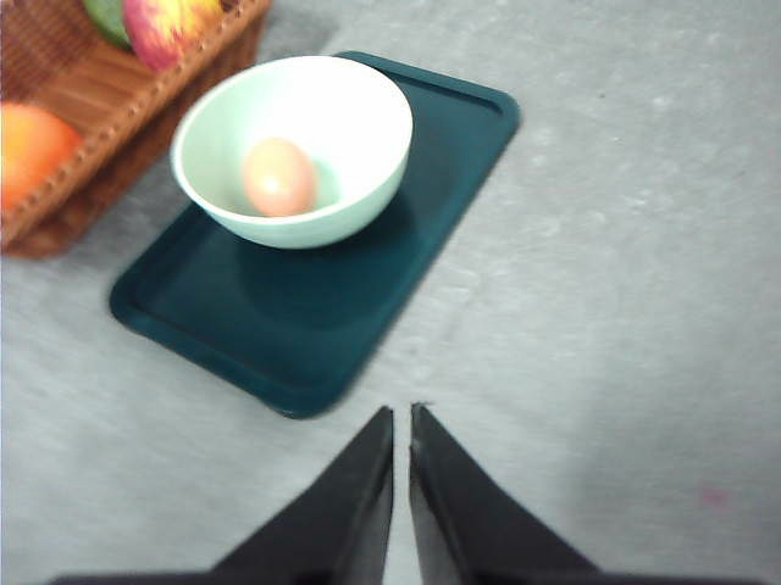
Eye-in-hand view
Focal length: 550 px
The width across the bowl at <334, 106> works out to 12.5 cm.
